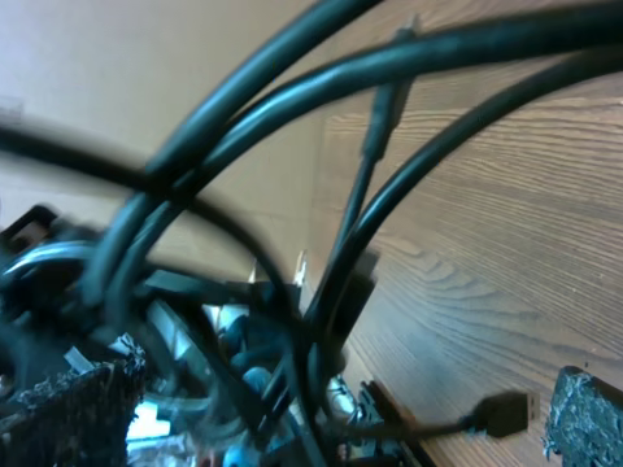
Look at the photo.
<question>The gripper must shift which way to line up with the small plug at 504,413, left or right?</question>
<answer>It's right for the small plug at 504,413.</answer>
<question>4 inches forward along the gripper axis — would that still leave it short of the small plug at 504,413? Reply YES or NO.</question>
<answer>YES.</answer>
